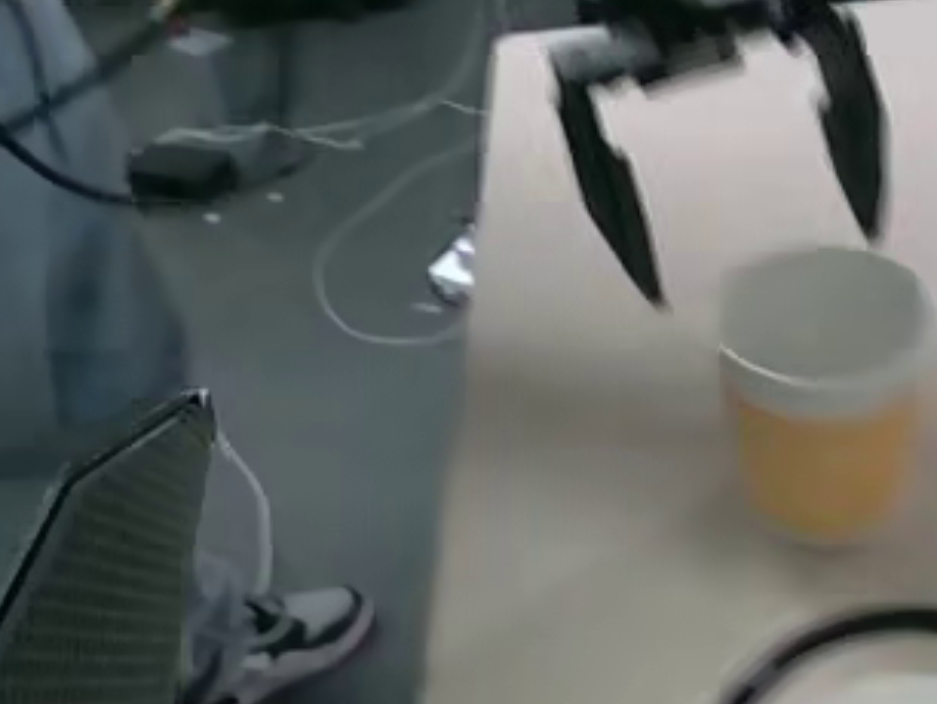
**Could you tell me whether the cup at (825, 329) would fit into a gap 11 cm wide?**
yep

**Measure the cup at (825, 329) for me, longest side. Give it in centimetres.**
Lengthwise, the cup at (825, 329) comes in at around 9.9 cm.

